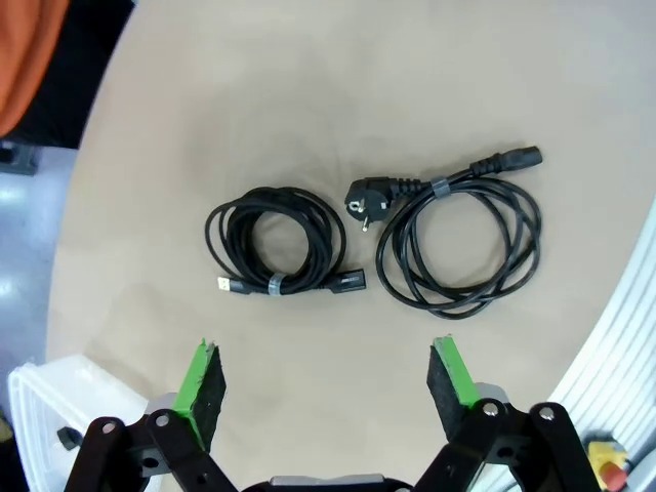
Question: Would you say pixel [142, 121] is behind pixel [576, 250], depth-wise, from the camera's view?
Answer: Yes

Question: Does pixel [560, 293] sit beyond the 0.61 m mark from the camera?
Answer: No

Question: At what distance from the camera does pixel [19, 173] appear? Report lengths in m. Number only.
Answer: 1.360

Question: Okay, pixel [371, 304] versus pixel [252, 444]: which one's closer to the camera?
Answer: pixel [371, 304]

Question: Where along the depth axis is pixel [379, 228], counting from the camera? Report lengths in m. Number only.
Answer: 0.322

